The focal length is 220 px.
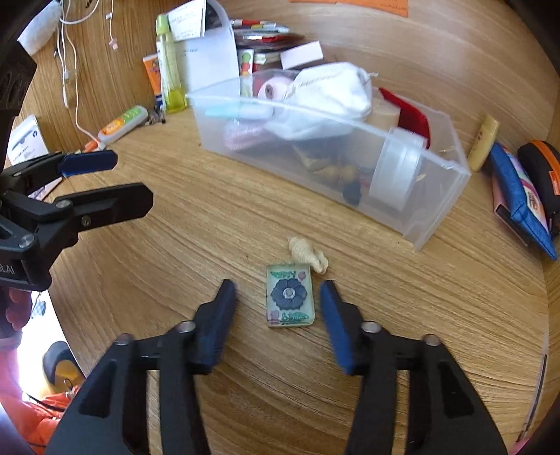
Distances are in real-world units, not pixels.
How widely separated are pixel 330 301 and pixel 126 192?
0.113 meters

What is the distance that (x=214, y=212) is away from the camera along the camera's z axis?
172mm

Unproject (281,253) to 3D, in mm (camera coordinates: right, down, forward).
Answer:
(4, 14, 148)

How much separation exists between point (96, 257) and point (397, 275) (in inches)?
9.65

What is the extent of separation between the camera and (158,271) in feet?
0.448

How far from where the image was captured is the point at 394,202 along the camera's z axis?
13.9cm

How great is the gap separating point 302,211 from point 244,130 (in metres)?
0.091

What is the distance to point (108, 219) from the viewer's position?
3.00 inches

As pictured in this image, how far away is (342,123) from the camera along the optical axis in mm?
121

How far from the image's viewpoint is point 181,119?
31.8 centimetres

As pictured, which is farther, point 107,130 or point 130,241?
point 107,130

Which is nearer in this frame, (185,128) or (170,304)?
(170,304)

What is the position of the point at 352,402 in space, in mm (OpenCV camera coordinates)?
(41, 92, 85)

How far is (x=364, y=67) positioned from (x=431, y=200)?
1.007 ft

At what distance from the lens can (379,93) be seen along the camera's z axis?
0.595 ft

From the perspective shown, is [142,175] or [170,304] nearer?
[170,304]

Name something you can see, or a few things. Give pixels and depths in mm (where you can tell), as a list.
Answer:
- black-orange case [540, 167]
- dark flower [288, 300]: 114 mm
- blue pouch [521, 202]
- cream seashell [307, 252]: 131 mm

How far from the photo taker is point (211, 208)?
0.576 ft
